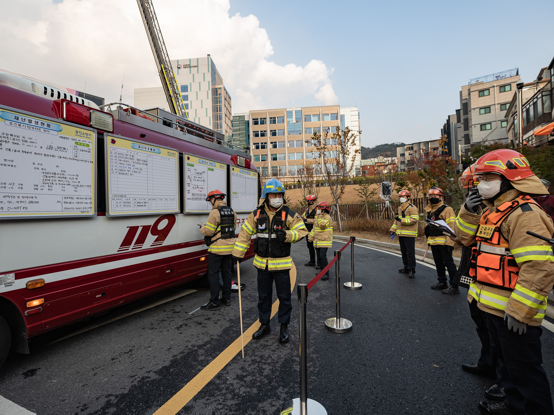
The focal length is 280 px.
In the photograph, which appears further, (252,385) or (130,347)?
(130,347)

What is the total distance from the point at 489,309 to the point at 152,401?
2.83 metres

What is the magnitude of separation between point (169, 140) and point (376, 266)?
5.91m

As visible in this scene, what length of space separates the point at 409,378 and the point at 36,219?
3.98 m

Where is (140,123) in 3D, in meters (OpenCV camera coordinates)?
(-2.02, -1.25, 4.09)

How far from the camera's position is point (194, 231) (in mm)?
4948

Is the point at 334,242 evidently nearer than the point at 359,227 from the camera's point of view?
Yes

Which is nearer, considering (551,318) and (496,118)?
(551,318)

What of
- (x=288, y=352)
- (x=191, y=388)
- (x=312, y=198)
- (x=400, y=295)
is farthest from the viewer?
(x=312, y=198)

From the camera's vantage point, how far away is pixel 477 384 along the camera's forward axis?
256 cm

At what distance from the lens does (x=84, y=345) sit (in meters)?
3.34

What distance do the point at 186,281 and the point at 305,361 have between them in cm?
321

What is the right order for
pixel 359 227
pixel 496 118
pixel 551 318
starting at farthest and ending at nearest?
pixel 496 118
pixel 359 227
pixel 551 318

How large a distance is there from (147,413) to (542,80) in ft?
138

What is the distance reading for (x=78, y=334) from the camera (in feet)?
11.9

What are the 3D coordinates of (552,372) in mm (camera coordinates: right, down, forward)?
(2651, 1588, 2678)

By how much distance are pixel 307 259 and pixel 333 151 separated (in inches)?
438

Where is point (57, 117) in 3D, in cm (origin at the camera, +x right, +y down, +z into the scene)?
(-241, -99, 302)

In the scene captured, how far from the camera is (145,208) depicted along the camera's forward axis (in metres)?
3.95

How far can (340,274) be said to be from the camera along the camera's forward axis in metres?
6.81

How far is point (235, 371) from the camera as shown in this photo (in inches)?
111

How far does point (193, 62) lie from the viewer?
67574 mm

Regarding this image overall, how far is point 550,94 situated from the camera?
82.2 ft
